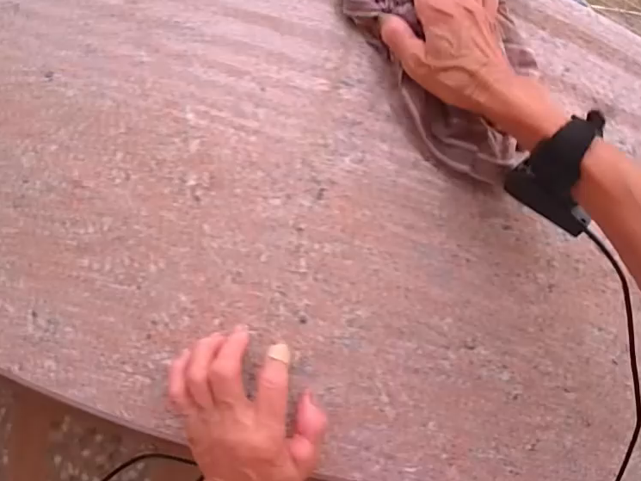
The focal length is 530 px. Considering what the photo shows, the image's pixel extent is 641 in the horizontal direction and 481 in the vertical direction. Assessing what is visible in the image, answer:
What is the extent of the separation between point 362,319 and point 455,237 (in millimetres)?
95

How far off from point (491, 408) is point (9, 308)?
14.94 inches

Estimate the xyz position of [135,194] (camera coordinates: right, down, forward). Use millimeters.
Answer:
(-136, -31, 371)

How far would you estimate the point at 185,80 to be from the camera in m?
0.38

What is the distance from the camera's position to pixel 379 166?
393 mm

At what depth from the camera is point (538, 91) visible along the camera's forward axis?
1.099 feet

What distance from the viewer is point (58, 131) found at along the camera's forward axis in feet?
1.21

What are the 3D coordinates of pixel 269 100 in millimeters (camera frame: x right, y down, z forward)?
(-40, -104, 389)

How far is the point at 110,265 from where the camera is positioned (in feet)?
1.20

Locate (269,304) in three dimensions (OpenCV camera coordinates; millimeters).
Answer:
(-37, 46, 377)

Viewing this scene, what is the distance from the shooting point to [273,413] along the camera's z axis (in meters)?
0.33

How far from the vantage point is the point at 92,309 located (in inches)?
14.20

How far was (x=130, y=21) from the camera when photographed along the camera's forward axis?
0.38 meters

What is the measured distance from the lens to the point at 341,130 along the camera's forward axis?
392 mm
